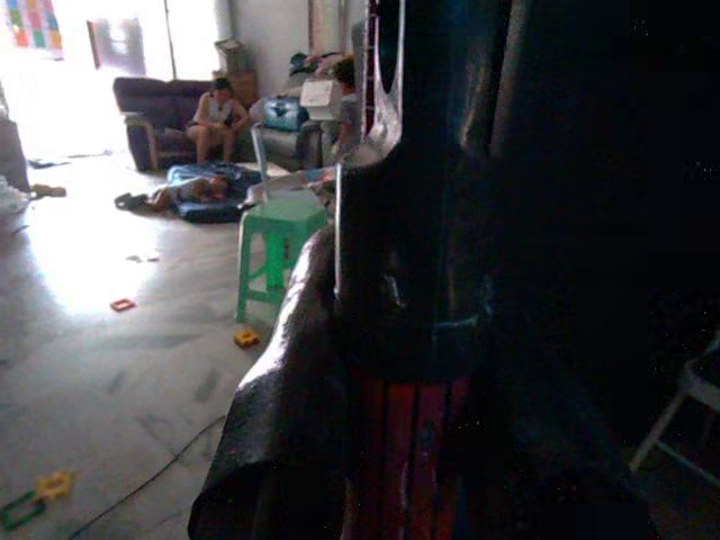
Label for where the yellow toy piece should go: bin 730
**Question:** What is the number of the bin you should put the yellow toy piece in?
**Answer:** Bin 730

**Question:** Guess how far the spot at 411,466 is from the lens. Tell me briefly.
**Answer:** Roughly 2.7 inches.

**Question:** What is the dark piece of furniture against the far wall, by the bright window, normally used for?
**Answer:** Sitting on

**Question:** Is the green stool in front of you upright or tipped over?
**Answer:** The green stool is standing upright.

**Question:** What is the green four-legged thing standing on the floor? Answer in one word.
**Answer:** Stool

